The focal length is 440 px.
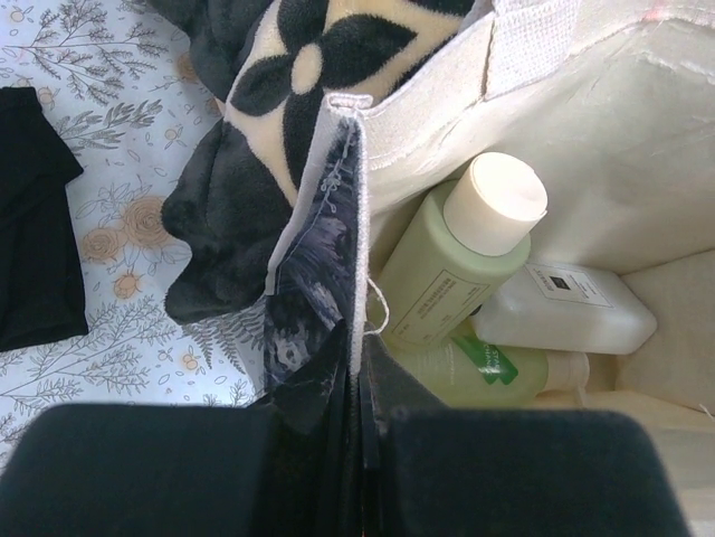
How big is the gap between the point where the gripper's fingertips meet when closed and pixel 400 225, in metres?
0.139

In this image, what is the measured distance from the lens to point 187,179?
0.281 m

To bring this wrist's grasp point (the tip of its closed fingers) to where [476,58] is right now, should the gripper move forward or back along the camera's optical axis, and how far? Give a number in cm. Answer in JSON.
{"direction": "back", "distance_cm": 2.0}

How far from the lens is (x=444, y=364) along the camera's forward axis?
1.112ft

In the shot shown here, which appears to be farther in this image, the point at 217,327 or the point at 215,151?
the point at 217,327

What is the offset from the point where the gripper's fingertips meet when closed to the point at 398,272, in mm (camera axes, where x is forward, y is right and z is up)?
(133, 28, 20)

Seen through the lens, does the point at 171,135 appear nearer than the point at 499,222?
No

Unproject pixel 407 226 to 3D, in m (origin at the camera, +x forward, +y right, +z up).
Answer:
(0.281, 0.029, 0.031)

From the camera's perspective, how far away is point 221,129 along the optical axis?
0.276 metres

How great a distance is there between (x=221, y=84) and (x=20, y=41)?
0.205m

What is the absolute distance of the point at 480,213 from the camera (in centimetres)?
22.0

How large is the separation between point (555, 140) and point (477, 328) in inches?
6.18

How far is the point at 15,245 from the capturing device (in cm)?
32.5

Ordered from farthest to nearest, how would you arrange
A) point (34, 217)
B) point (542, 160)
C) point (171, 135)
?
point (171, 135) → point (34, 217) → point (542, 160)

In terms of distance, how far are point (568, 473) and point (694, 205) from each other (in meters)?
0.335

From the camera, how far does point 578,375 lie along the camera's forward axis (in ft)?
1.227

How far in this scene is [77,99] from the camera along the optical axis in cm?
35.4

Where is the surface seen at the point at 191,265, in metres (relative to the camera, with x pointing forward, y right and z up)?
(0.298, -0.117, 0.007)

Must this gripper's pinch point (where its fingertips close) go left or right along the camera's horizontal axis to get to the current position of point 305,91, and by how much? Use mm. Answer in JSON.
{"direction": "left", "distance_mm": 24}

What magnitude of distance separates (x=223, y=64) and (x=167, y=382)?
247 mm

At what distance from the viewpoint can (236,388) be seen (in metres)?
0.366

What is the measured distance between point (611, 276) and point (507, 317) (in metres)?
0.133

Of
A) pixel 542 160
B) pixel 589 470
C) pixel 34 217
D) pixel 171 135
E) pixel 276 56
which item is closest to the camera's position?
pixel 589 470

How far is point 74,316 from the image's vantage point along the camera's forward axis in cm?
32.9

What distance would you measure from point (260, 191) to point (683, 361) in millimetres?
351

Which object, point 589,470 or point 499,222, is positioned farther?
point 499,222

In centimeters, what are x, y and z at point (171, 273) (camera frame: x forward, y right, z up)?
(36.0, -15.9, 0.2)
